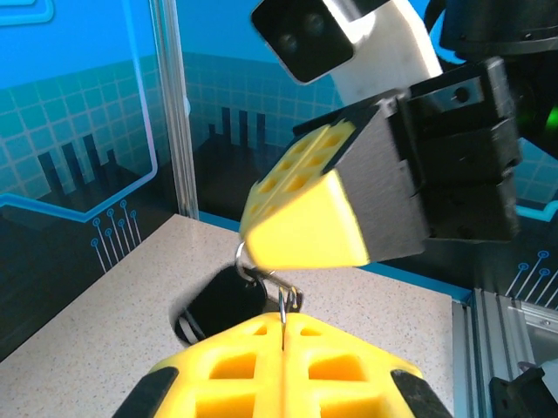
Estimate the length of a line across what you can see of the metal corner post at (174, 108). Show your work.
Physical size: about 4.7 cm
Opposite edges: (165, 110), (186, 107)
Apparent size = sqrt((186 - 165)^2 + (110 - 107)^2) = 21 px
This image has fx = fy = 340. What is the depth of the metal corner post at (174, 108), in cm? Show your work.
Distance = focal length * physical size / apparent size = 340 * 4.7 / 21 = 76.1 cm
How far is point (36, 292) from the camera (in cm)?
58.5
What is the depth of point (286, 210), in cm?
11.2
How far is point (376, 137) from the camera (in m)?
0.12
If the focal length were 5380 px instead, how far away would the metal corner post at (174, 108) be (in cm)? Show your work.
Distance = focal length * physical size / apparent size = 5380 * 4.7 / 21 = 1204.1 cm
